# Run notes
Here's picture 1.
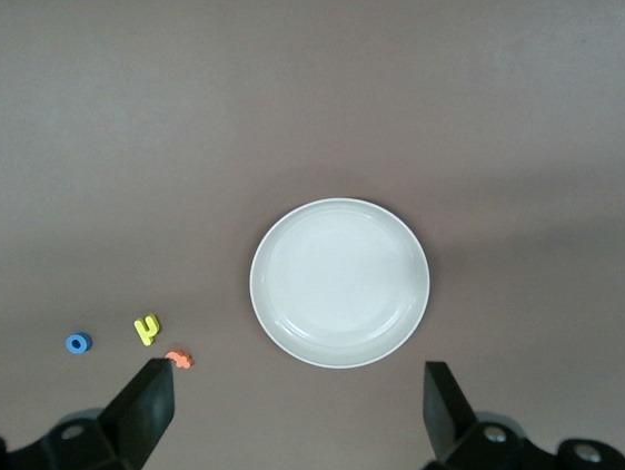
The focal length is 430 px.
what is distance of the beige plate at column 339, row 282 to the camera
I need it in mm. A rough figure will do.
~496 millimetres
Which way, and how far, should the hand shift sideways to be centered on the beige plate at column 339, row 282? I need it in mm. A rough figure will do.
Right by 24 millimetres
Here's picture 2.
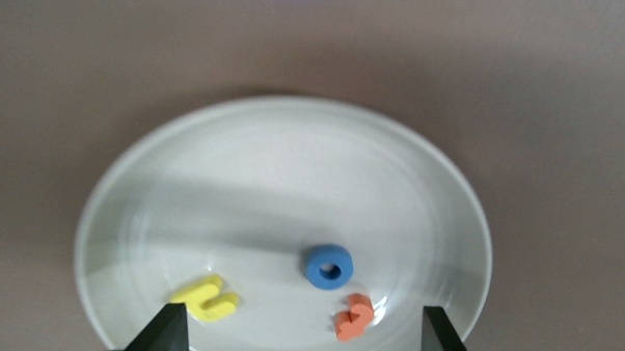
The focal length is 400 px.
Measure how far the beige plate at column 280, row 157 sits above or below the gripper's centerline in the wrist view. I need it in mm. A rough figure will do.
Up by 62 millimetres
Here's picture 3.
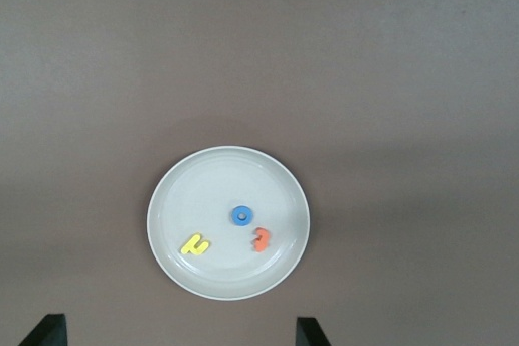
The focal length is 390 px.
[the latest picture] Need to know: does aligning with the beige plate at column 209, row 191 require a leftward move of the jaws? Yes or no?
No
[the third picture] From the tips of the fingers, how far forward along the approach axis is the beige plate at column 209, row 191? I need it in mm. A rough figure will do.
~326 millimetres
